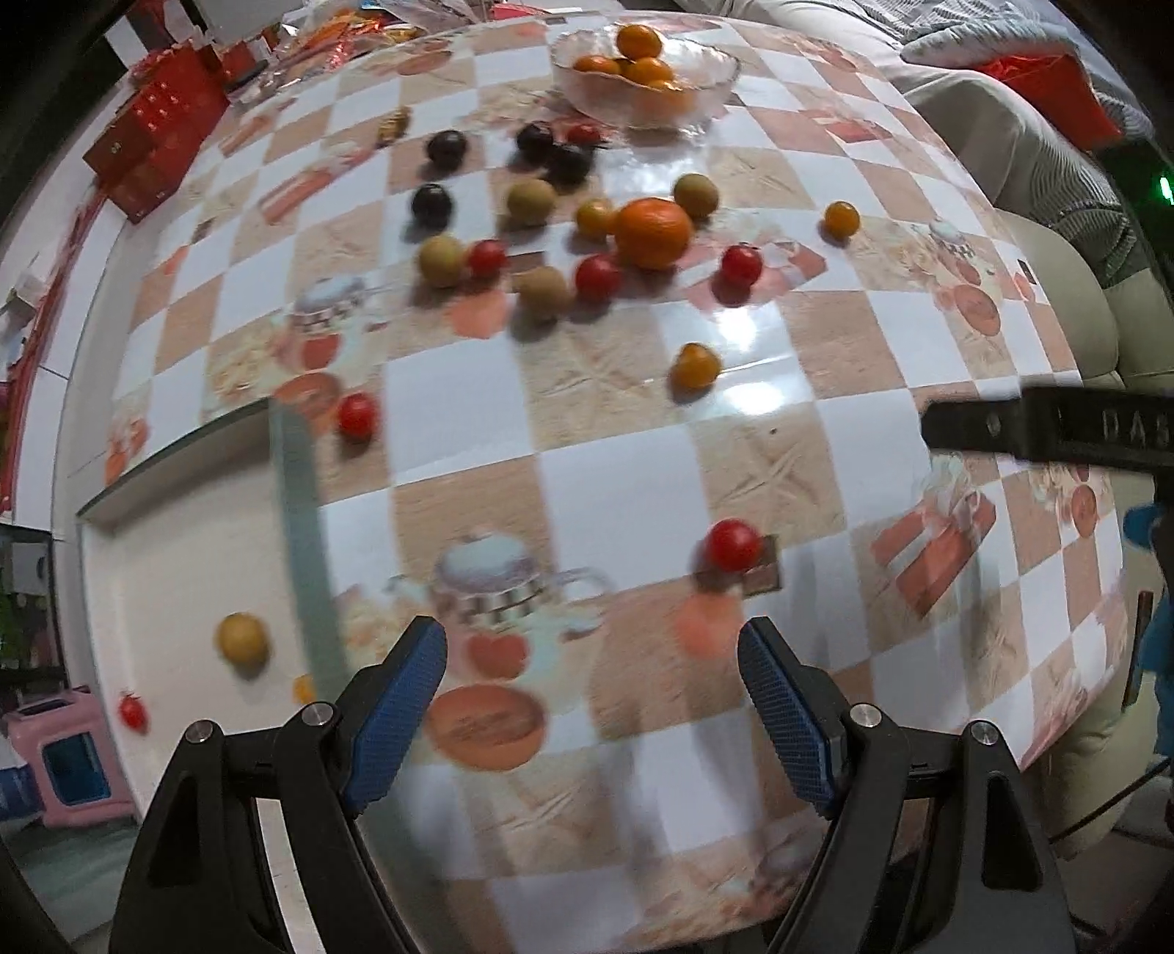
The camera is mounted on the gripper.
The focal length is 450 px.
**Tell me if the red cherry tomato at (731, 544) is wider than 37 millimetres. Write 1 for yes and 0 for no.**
0

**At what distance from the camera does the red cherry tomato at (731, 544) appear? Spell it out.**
One hundred sixty-seven millimetres

